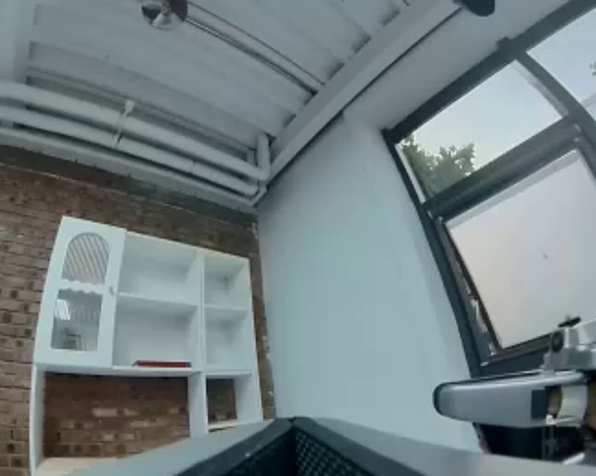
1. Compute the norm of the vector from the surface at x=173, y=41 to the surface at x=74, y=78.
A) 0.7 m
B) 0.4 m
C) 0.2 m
A
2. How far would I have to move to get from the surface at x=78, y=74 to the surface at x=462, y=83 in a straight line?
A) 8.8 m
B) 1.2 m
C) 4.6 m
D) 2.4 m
D
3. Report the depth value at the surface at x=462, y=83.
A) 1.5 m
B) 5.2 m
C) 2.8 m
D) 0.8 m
A
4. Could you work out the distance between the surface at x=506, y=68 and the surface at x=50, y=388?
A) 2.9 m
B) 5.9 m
A
